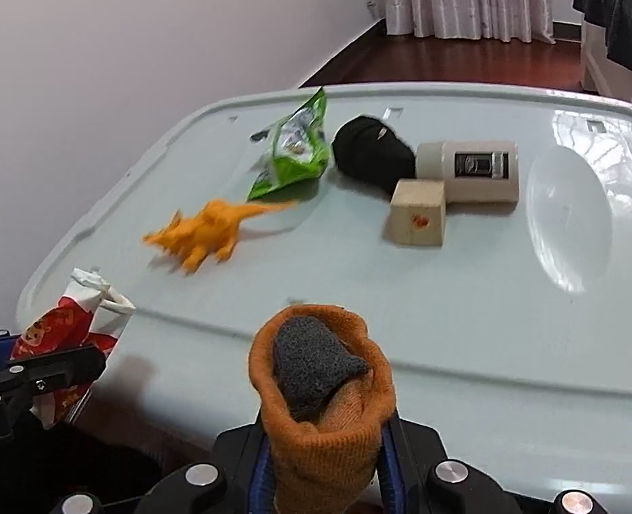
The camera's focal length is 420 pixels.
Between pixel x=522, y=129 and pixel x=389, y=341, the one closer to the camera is pixel x=389, y=341.
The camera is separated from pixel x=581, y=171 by thirty centimetres.
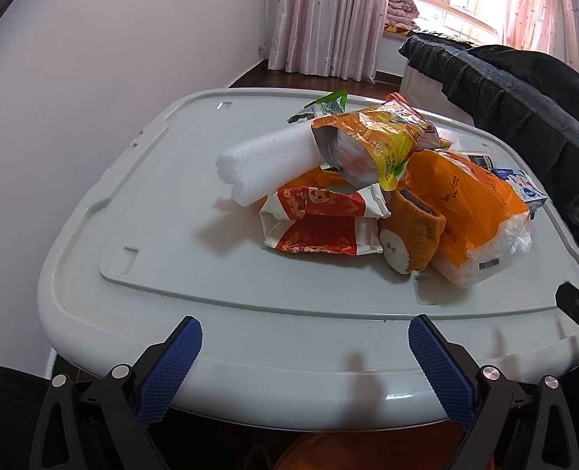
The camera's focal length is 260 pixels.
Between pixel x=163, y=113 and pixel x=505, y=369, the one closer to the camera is pixel x=505, y=369.
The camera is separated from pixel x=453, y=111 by sixty-six centimetres.
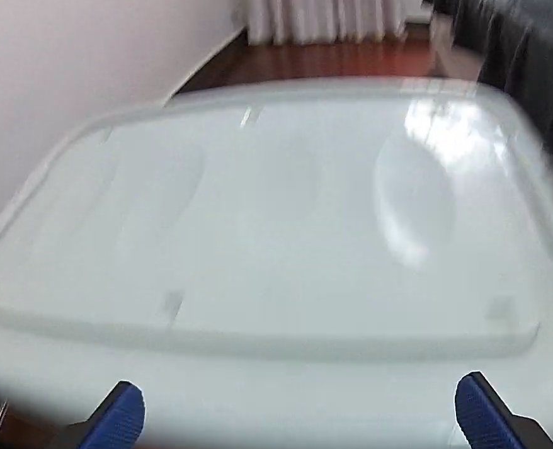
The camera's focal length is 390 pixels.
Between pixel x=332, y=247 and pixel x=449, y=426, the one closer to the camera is pixel x=449, y=426.
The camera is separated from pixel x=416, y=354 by twenty centimetres.
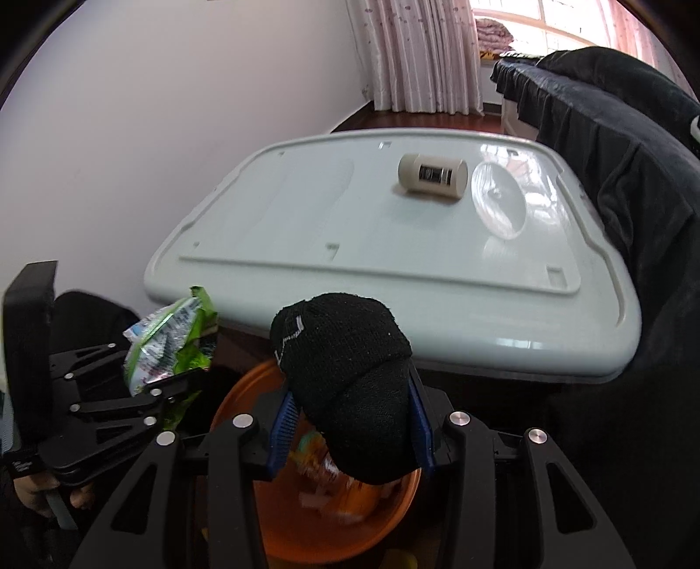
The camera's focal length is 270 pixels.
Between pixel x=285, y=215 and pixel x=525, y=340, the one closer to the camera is pixel x=525, y=340.
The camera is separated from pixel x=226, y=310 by twenty-five centimetres.
